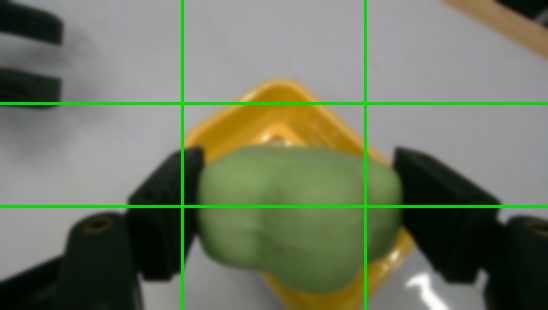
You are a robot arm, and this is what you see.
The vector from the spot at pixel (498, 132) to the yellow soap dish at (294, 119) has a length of 15.9 centimeters.
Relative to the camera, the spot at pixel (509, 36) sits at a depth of 26.2 centimeters.
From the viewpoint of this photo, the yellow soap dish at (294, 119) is 19.6 centimeters away.
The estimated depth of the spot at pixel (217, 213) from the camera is 7.7 centimeters.
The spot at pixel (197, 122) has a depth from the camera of 21.4 centimeters.
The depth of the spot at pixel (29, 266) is 16.5 centimeters.
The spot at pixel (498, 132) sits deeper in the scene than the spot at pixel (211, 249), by 13.4 centimeters.
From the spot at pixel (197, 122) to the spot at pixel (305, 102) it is 8.5 centimeters.
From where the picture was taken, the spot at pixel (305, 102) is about 18.3 centimeters away.
